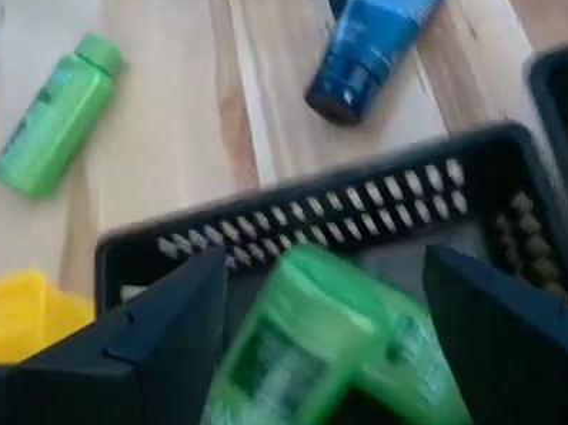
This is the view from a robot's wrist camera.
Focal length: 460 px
[request] To get the cap @ (x=97, y=49) to the green bottle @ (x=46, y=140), which way does it have to go in the frame: down or up?
[reply] Down.
[request] In which direction, left or right, would the cap @ (x=97, y=49) need to slide to be horizontally centred in this wrist-camera image?
[reply] Right.
[request] To place the green bottle at the horizontal centre of the image, should we move it left or right?
[reply] Right.
[request] Is the green bottle too wide to fit between gripper fingers that open to 0.02m?
[reply] Yes.
